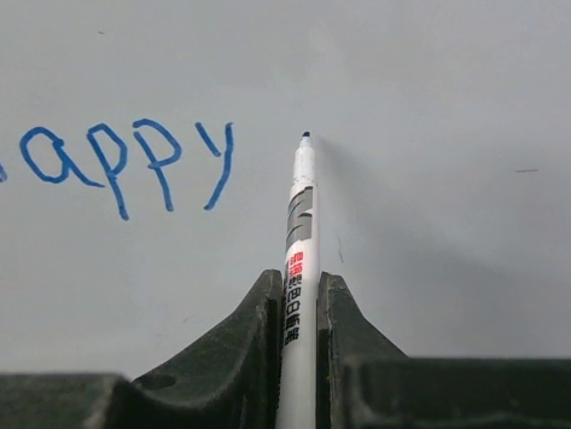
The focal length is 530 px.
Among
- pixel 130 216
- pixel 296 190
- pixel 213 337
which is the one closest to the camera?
pixel 213 337

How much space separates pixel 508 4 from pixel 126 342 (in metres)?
0.238

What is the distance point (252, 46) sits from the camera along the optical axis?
7.80 inches

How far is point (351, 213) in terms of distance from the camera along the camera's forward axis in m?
0.241

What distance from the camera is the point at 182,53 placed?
0.199 metres

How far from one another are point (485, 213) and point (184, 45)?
154 mm

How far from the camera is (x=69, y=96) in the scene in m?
0.207

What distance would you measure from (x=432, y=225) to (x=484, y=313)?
7.2cm

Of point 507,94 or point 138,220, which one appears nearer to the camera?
point 507,94

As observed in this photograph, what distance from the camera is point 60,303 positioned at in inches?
10.35

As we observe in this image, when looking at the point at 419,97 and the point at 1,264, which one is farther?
the point at 1,264

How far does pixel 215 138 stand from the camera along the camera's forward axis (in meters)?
0.219

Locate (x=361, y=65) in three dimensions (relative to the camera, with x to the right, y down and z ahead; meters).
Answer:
(0.030, -0.058, 0.203)

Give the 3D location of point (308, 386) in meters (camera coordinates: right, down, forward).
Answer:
(0.005, 0.036, 0.109)

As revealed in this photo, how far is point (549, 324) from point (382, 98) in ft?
0.580

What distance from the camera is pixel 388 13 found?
192 millimetres

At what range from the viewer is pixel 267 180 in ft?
0.754

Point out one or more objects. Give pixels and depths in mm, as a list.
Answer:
- whiteboard marker (297, 212): 163 mm
